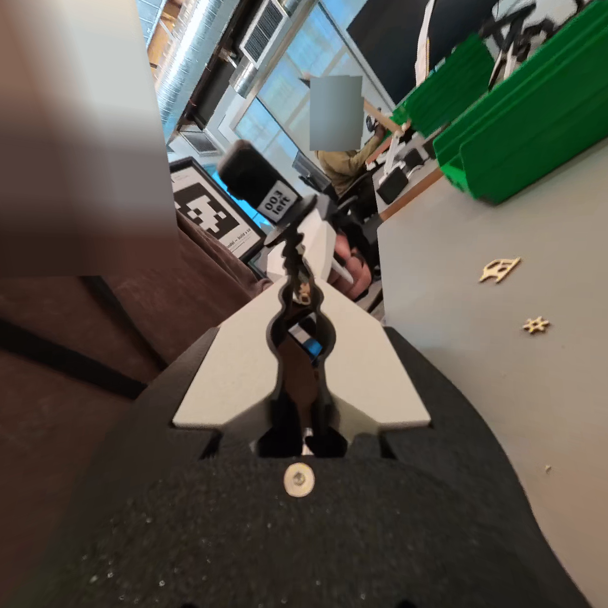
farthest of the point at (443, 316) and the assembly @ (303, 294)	The point at (443, 316).
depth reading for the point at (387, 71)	296.0 centimetres.
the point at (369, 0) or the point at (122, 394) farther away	The point at (369, 0).
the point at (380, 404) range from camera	6.8 centimetres.
